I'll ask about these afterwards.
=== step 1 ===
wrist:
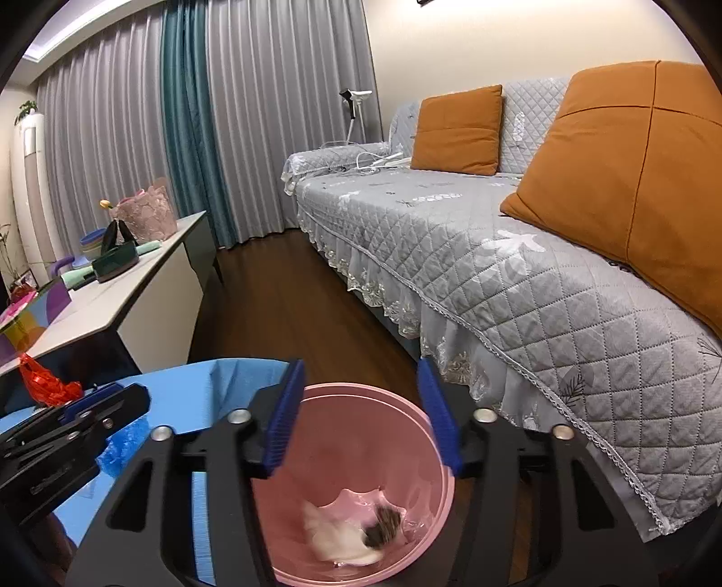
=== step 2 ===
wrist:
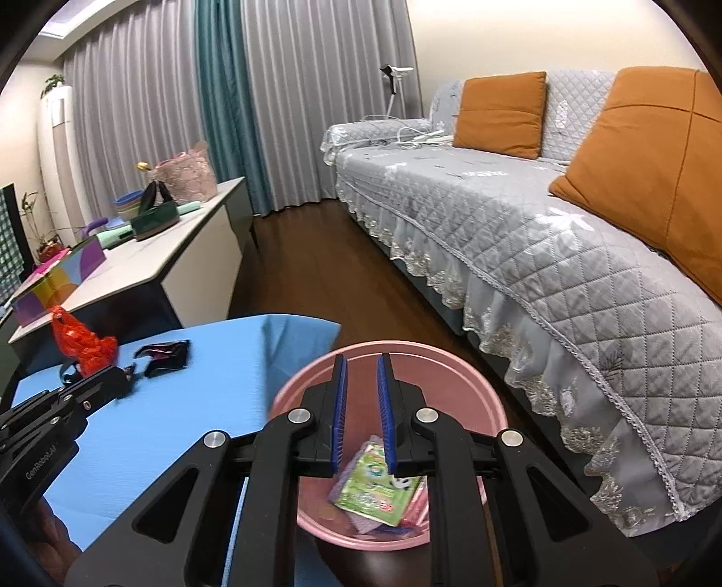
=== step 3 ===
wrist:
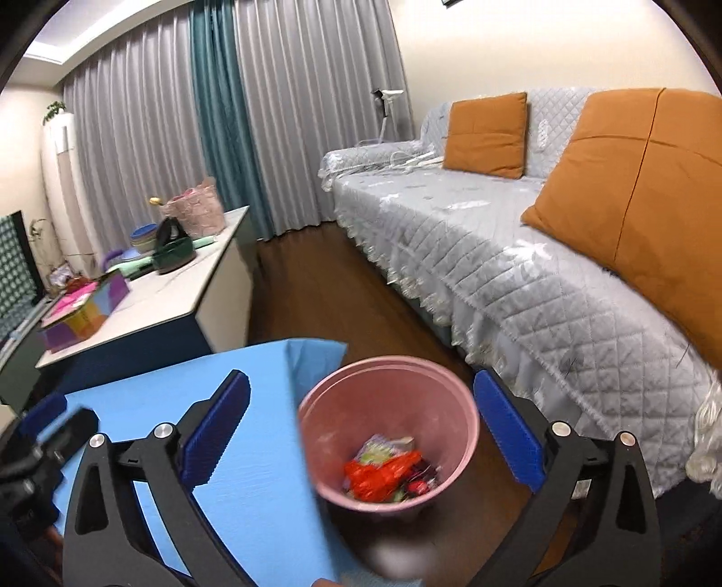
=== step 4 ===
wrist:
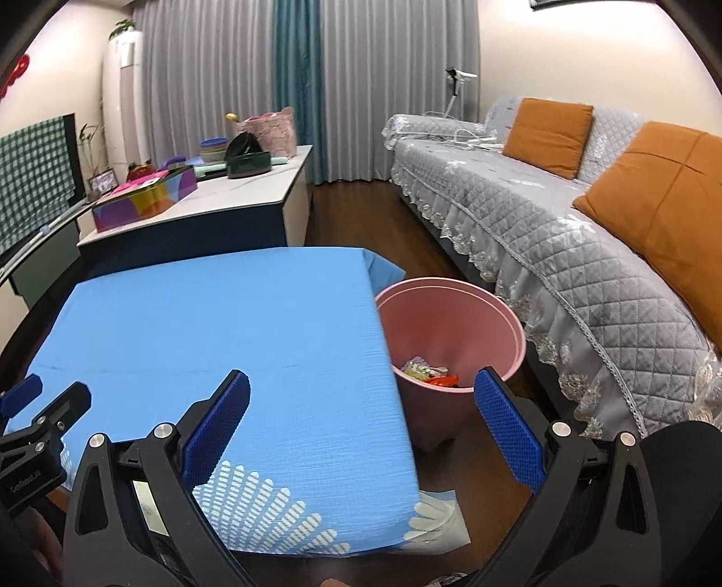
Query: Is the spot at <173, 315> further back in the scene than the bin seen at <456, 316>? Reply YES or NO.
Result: NO
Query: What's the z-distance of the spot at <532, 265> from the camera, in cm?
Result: Approximately 52.3 cm
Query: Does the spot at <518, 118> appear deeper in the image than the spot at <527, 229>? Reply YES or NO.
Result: YES
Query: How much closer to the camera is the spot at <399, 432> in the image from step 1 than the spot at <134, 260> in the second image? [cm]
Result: 8.5 cm
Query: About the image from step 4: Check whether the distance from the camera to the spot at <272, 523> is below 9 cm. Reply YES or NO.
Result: NO
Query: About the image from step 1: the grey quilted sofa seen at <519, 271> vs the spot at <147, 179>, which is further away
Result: The spot at <147, 179>
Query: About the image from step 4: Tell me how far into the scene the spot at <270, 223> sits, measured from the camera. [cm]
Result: Approximately 49.4 cm
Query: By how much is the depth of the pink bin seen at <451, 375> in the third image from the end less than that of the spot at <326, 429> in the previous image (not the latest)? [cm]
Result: 10.6 cm
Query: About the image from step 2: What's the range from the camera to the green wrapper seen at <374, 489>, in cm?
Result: Approximately 34.8 cm
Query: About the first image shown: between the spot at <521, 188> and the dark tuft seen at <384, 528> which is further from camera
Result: The spot at <521, 188>
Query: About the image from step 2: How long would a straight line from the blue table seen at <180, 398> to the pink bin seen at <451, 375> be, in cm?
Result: Approximately 32.6 cm
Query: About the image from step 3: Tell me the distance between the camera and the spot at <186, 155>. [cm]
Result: Approximately 166.0 cm
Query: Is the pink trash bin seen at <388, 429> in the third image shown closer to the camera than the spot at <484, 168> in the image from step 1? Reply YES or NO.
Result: YES
